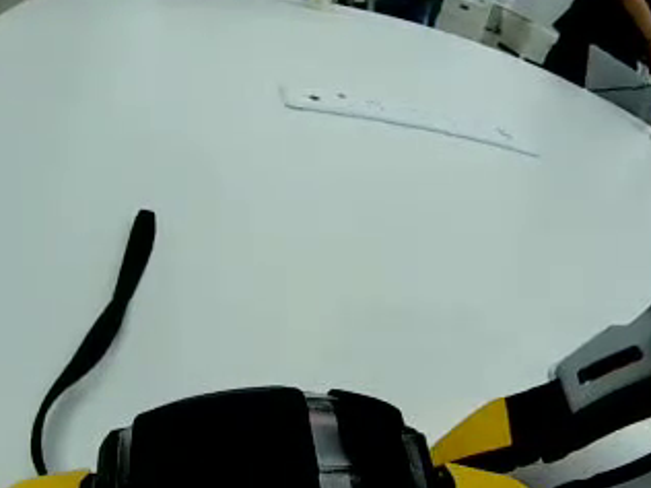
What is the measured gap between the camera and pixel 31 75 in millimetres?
354

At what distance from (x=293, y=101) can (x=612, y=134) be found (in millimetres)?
753

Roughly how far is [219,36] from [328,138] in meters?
0.292

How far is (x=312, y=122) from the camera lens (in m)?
0.374

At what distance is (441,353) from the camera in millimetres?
216

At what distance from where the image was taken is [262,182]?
0.287m

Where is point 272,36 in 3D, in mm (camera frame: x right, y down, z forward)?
(-68, -298, 569)

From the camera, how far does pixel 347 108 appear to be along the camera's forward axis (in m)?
0.416

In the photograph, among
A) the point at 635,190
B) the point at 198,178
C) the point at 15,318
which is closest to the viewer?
the point at 15,318

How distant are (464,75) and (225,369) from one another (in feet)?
2.156

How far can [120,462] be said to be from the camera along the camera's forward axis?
0.254ft

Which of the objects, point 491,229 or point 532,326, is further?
point 491,229

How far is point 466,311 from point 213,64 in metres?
0.364

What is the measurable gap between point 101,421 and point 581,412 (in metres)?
0.182

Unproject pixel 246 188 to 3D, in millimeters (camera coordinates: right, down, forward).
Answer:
(-51, -36, 277)

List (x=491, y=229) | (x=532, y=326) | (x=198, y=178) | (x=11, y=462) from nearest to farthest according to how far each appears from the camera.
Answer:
(x=11, y=462) → (x=532, y=326) → (x=198, y=178) → (x=491, y=229)

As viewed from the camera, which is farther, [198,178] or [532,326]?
[198,178]

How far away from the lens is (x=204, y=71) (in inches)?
16.42

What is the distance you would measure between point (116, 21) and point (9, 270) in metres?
0.502

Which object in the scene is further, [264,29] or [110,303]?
[264,29]

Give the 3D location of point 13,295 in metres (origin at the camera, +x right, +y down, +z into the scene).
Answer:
(-0.152, 0.023, 0.173)

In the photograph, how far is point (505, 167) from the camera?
0.418 m

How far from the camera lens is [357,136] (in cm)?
37.3
